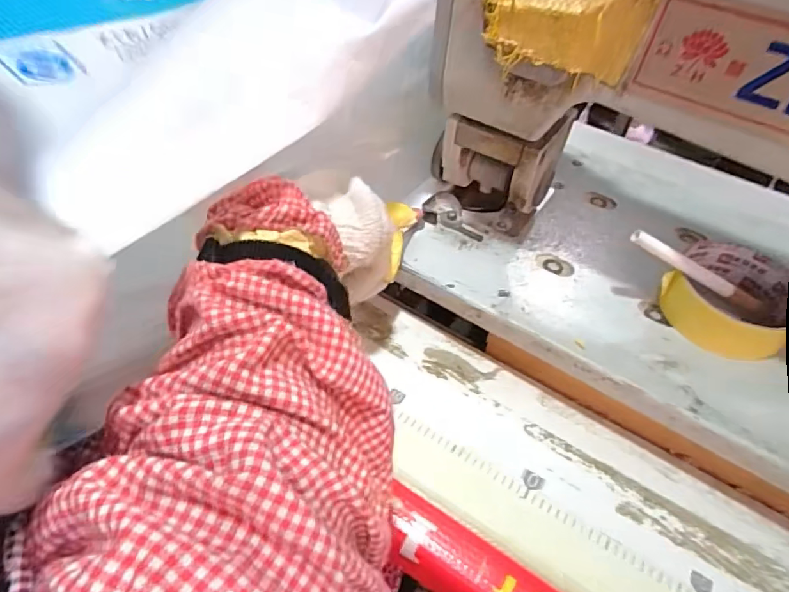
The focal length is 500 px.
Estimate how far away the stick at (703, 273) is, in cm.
32.2
